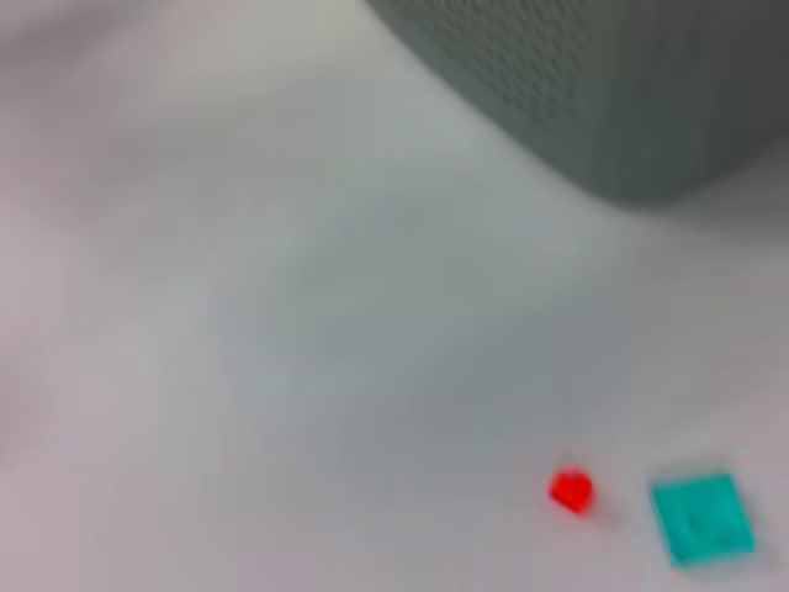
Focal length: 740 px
**Drawing a vertical line through the teal block near (703, 519), how many of the red block near (570, 492) and the teal block near (703, 519) lie strictly to its left in the picture: one or none? Format: JSON**
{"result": "one"}

**A slot cut to match the width of the red block near (570, 492) is used for the teal block near (703, 519). Is the slot too narrow or too wide for it? Format: JSON**
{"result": "too narrow"}

**Photographed from the same distance, which would take up fewer pixels in the image, the red block near (570, 492) or the teal block near (703, 519)? Format: JSON**
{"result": "the red block"}

**If only the right half of the picture were kept, would the red block near (570, 492) be cropped out? Format: JSON**
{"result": "no"}

